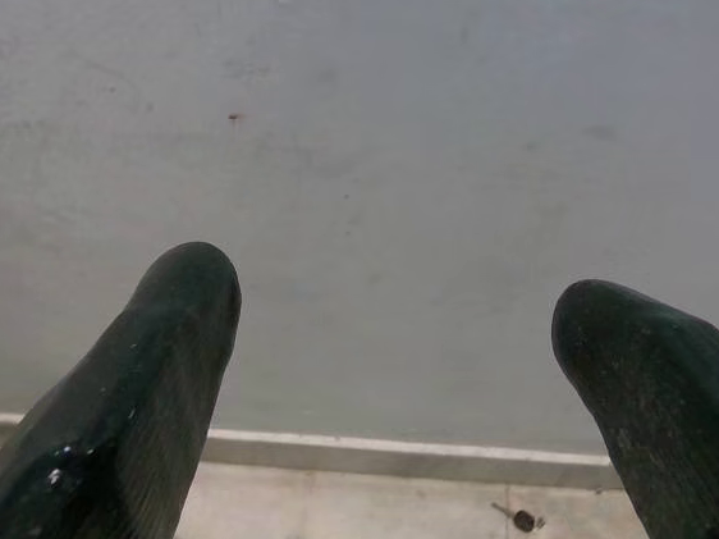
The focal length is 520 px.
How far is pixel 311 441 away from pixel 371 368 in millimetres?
190

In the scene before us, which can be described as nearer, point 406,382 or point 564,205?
point 564,205

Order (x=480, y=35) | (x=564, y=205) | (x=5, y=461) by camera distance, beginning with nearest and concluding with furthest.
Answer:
(x=5, y=461) → (x=480, y=35) → (x=564, y=205)

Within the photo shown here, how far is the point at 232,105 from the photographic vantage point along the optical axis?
0.563 meters

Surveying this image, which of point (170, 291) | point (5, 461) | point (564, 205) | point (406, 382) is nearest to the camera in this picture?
point (5, 461)

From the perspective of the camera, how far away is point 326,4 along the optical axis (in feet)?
1.645

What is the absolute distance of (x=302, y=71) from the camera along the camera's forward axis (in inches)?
21.24

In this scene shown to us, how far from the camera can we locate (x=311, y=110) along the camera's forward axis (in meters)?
0.564

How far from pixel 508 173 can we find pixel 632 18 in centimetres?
19.3

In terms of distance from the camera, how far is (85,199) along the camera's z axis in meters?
0.636

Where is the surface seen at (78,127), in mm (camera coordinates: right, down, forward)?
(-316, -160, 585)

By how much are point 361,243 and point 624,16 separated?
1.223 ft

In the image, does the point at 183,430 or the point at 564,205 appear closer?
the point at 183,430

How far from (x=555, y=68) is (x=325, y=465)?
71.4 centimetres

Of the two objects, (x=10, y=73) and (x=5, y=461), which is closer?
(x=5, y=461)

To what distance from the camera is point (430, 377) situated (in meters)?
0.806

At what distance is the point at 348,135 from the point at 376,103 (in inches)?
1.88

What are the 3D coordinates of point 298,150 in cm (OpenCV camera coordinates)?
(-6.9, -13.5, 59.0)

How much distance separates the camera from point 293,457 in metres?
0.899

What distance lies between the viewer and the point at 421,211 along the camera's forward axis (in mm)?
633

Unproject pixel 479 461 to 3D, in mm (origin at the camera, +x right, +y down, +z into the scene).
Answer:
(206, 330, 896)

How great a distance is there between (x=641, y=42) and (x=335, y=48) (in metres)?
0.308

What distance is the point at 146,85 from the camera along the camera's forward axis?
55.5cm
